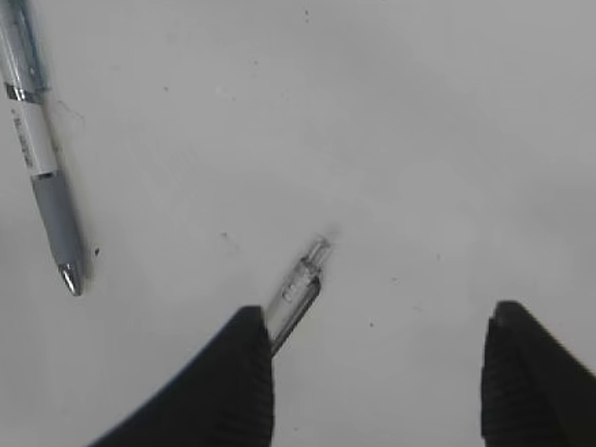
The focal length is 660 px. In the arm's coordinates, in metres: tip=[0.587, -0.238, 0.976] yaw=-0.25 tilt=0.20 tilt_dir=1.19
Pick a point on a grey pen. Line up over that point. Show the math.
Grey pen: at (299, 291)
Going straight down, the gripper lands at: (356, 147)
Gap right in the image ≈ -0.027 m
Gap up in the image ≈ -0.064 m
Image right, in the arm's axes = (cos(yaw), sin(yaw)) = (cos(-0.25), sin(-0.25)) = (0.969, -0.247)
Image up, in the arm's axes = (-sin(yaw), cos(yaw)) = (0.247, 0.969)
Move = gap right · image right + gap up · image up = -0.027 · (0.969, -0.247) + (-0.064) · (0.247, 0.969) = (-0.042, -0.055) m
New position = tip + move = (0.587, -0.238) + (-0.042, -0.055) = (0.545, -0.293) m
Length of the move = √((-0.042)² + (-0.055)²) = 0.069 m
Already lined up (within 0.02 m)? 0.069 ≥ 0.02, so no
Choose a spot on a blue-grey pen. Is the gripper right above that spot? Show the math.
Blue-grey pen: at (3, 2)
Going straight down, the gripper lands at: (356, 147)
Gap right in the image ≈ -0.146 m
Gap up in the image ≈ 0.063 m
Image right, in the arm's axes = (cos(yaw), sin(yaw)) = (cos(-0.25), sin(-0.25)) = (0.969, -0.247)
Image up, in the arm's axes = (-sin(yaw), cos(yaw)) = (0.247, 0.969)
Move = gap right · image right + gap up · image up = -0.146 · (0.969, -0.247) + 0.063 · (0.247, 0.969) = (-0.126, 0.097) m
New position = tip + move = (0.587, -0.238) + (-0.126, 0.097) = (0.461, -0.141) m
Length of the move = √((-0.126)² + 0.097²) = 0.159 m
Lined up (within 0.02 m)? 0.159 ≥ 0.02, so no
